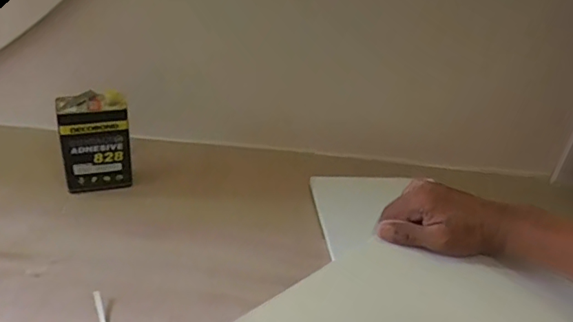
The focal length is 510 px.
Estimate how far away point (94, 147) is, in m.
1.334
